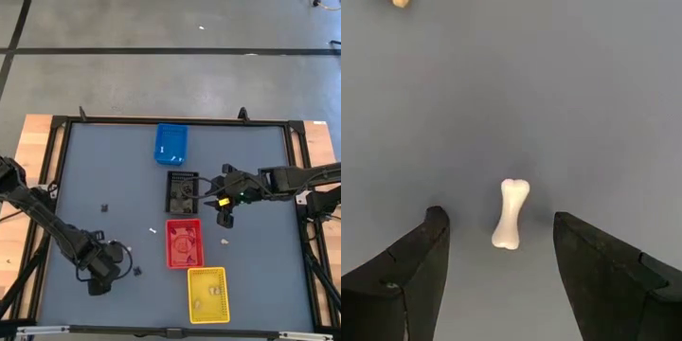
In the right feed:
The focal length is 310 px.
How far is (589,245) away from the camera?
0.080 meters

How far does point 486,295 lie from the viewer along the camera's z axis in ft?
0.405

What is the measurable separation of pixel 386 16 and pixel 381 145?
1.56 inches

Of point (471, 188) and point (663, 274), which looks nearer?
point (663, 274)

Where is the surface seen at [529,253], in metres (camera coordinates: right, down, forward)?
(0.007, 0.033, 0.123)

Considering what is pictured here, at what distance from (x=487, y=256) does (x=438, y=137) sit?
0.050 metres

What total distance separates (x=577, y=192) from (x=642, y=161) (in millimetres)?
27

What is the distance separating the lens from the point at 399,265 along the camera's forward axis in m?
0.064

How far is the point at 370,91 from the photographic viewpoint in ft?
0.302

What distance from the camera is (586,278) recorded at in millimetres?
81

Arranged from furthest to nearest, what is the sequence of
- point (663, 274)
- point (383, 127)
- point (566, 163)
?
point (566, 163)
point (383, 127)
point (663, 274)

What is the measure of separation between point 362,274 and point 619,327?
55 mm

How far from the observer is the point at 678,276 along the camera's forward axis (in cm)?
6.7

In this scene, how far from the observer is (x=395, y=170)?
101mm

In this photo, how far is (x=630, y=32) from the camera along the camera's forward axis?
109 millimetres

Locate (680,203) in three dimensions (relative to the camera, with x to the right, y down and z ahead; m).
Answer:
(0.067, 0.013, 0.134)

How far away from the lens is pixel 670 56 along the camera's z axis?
11.5 cm

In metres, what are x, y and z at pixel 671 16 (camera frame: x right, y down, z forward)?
(0.052, -0.051, 0.111)

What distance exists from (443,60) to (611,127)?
64 millimetres

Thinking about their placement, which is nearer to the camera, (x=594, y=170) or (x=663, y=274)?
(x=663, y=274)

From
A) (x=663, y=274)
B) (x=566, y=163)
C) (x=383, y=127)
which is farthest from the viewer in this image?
(x=566, y=163)

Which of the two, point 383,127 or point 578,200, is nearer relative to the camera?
point 383,127
